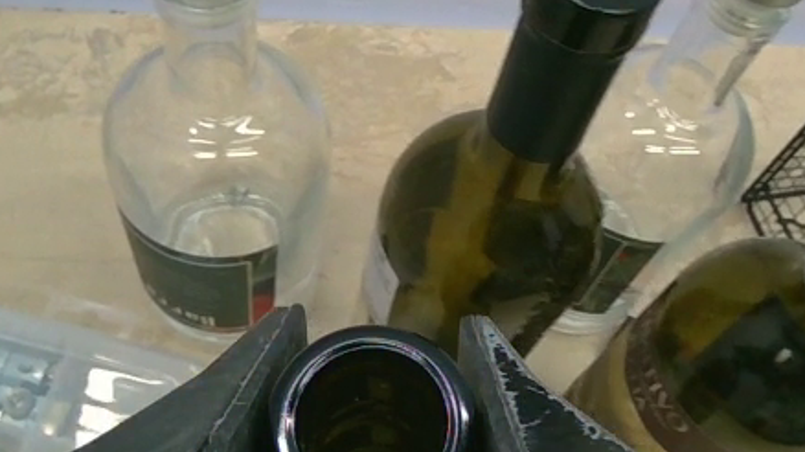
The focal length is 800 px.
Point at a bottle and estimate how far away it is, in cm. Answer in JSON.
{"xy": [215, 116], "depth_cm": 28.9}
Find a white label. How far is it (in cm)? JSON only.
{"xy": [377, 267], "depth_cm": 27.2}
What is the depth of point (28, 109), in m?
0.471
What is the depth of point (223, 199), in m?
0.305
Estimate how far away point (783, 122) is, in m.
0.569
